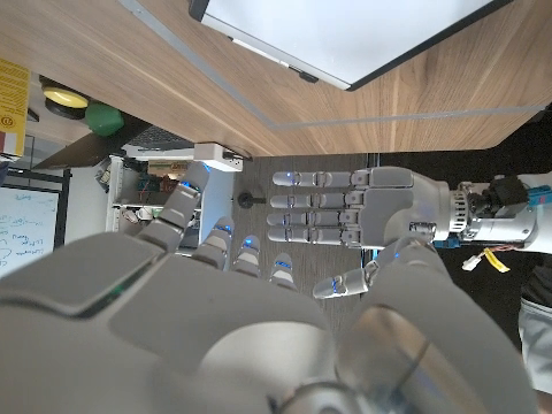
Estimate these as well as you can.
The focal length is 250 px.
The whiteboard @ (346,28) has a depth from the camera of 24.2 cm.
The point at (397,211) appears at a camera distance of 26.8 cm.
Measured from the camera, the point at (262,204) is 140.3 cm away.
